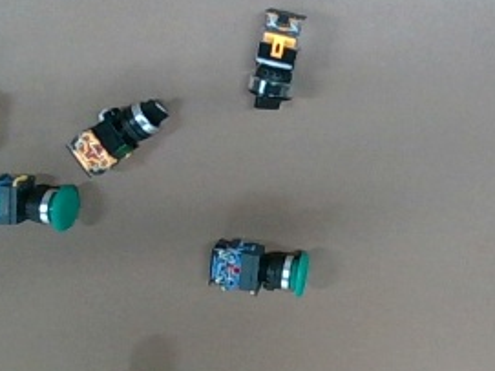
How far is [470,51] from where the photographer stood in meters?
0.54

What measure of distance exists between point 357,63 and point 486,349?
10.93 inches

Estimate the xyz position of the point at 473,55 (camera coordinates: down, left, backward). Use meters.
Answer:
(-0.103, -0.180, -0.541)

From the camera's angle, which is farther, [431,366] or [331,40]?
[431,366]

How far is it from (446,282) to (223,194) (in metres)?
0.20

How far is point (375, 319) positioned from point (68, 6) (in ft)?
1.19

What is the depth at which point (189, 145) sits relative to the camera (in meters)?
0.60

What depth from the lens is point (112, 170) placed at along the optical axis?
61.5 cm

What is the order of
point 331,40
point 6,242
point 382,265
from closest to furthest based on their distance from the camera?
point 331,40 < point 382,265 < point 6,242

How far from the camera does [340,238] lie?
59.9cm

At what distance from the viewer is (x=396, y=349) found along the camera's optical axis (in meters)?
0.62

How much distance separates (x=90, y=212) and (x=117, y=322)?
0.334 ft

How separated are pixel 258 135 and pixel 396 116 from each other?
0.12 meters

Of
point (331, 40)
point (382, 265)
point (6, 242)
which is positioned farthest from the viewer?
point (6, 242)

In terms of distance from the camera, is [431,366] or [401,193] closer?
[401,193]

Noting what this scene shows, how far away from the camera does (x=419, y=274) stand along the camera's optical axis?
1.956ft

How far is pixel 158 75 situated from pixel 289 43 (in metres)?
0.12

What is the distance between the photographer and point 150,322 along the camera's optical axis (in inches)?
25.48

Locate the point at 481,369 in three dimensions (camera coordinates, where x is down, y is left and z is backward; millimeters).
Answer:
(166, -208, -610)

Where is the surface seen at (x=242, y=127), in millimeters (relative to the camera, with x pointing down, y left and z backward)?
(-48, 3, -587)

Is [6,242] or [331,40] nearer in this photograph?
[331,40]

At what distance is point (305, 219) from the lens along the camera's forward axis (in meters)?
0.60

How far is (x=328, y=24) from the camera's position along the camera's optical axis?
1.817ft
